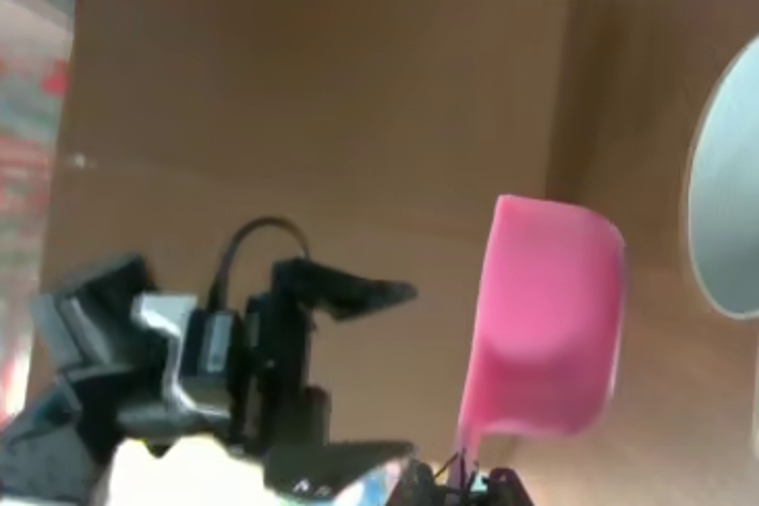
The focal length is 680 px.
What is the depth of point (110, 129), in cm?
103.9
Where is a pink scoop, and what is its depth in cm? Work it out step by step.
Pixel: (542, 376)
Edges: (531, 433), (567, 206)
Apparent size = √((567 − 531)² + (433 − 206)²) = 230 px
Real size ≈ 3.9 cm
Depth = focal length × real size ÷ apparent size = 680 × 3.9 ÷ 230 = 11.5 cm
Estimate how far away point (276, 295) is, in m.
0.42
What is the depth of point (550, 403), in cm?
10.8
